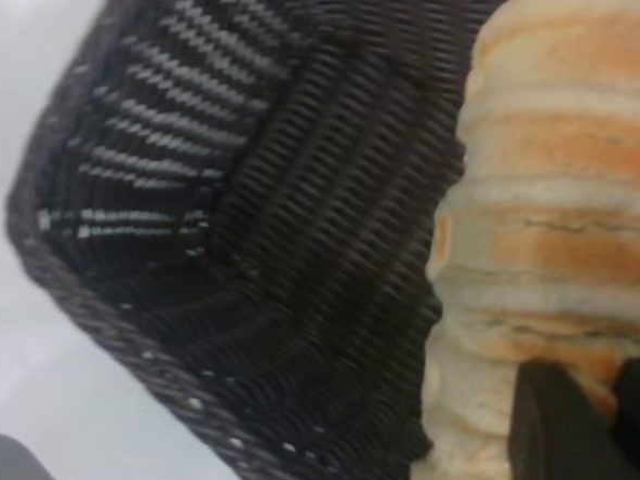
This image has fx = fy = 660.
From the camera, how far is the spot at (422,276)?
Estimated at 13.1 inches.
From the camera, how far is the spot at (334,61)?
Estimated at 14.0 inches.
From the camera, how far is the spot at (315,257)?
Estimated at 13.9 inches.
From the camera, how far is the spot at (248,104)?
Estimated at 14.1 inches.
